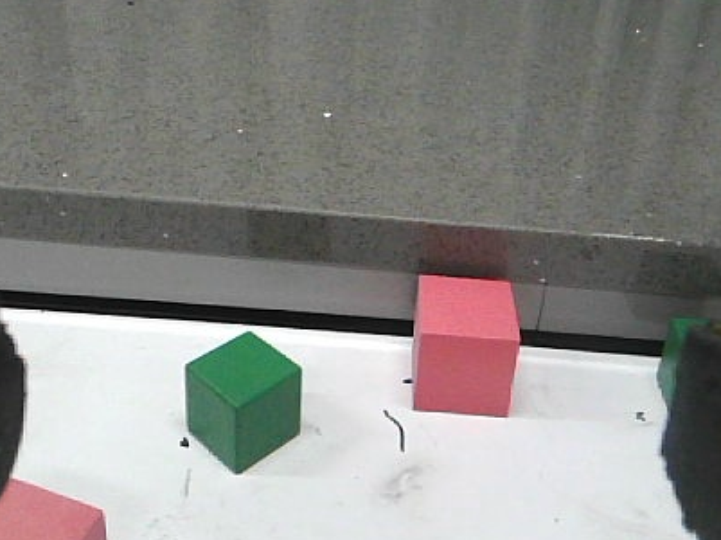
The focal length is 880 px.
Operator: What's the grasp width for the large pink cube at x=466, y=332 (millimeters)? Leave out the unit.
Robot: 61
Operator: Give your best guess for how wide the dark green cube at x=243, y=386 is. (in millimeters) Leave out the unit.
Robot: 72
